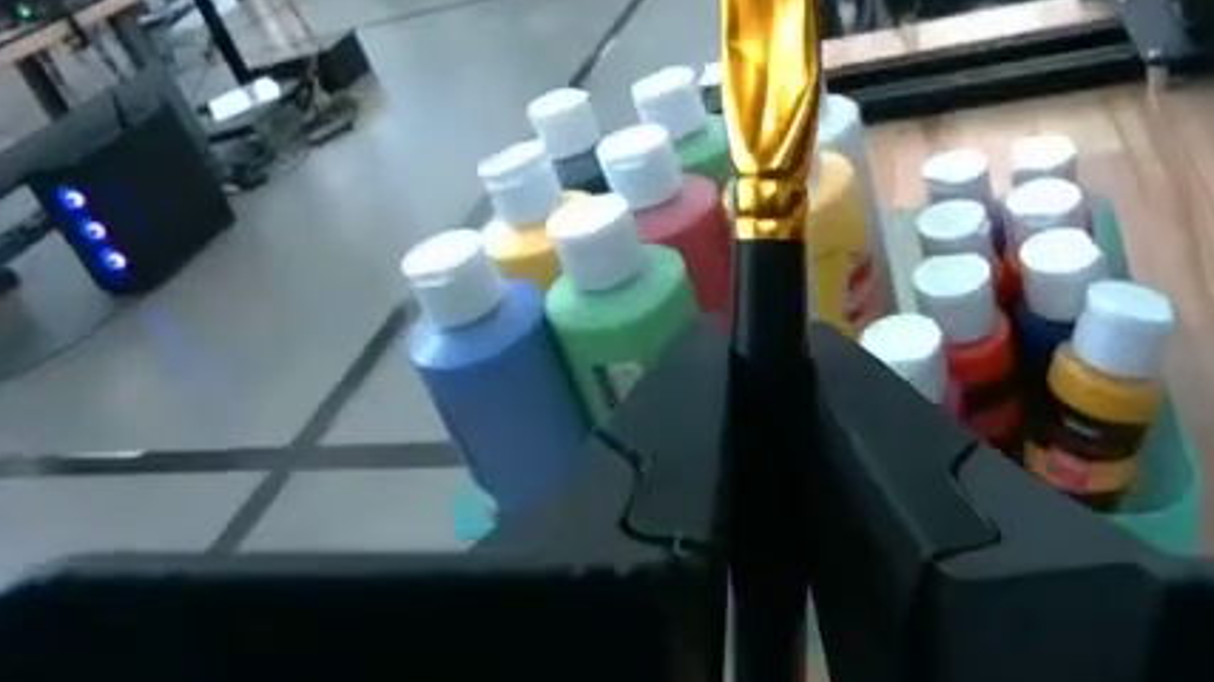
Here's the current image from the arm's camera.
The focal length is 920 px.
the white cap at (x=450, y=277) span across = 1.0in
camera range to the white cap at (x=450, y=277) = 11.5in
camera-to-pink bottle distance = 13.3in
